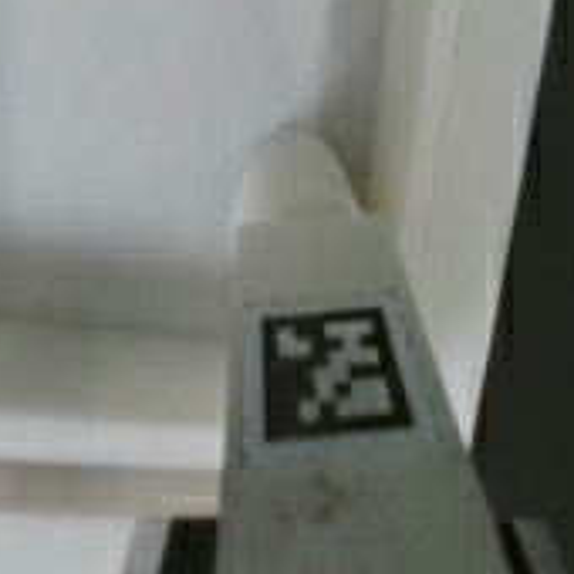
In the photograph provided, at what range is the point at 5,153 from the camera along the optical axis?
0.13 meters

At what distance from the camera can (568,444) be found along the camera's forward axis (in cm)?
17.9

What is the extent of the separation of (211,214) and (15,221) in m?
0.05

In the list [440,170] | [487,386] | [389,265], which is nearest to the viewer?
[389,265]

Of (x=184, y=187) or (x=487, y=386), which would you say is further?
(x=487, y=386)

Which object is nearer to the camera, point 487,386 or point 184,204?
point 184,204

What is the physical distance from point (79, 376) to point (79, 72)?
41 mm

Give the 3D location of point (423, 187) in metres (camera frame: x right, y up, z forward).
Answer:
(0.031, 0.013, 0.119)

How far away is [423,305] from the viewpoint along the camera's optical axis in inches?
4.93

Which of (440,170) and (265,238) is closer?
(265,238)

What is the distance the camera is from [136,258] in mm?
139

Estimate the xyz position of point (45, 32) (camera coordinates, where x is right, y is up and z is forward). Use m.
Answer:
(-0.055, 0.033, 0.123)

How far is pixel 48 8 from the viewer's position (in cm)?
12.2

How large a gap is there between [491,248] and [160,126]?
0.267 ft

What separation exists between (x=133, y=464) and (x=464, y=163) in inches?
3.43

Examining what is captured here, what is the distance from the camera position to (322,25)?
132 mm

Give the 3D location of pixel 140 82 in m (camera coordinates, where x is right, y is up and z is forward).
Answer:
(-0.035, 0.028, 0.129)

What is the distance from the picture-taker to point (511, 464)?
0.580 feet

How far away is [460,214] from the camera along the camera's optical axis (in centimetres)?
12.1

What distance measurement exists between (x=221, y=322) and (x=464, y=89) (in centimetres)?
7.1

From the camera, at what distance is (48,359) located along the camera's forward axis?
0.436ft

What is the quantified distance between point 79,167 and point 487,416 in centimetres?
12.8

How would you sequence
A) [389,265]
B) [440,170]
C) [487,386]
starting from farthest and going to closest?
[487,386] → [440,170] → [389,265]
